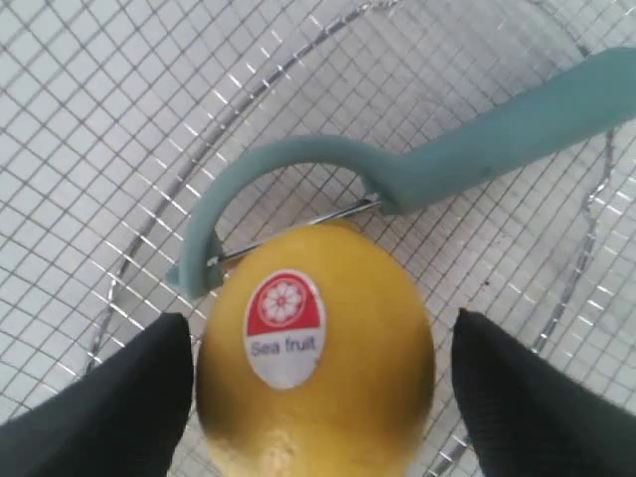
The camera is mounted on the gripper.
Operator: distance from fingertips to the lemon at 316,365? Measure in cm. Round it.
Robot: 2 cm
Operator: depth of the small label at 285,317
Measure in cm. Round it.
Robot: 10 cm
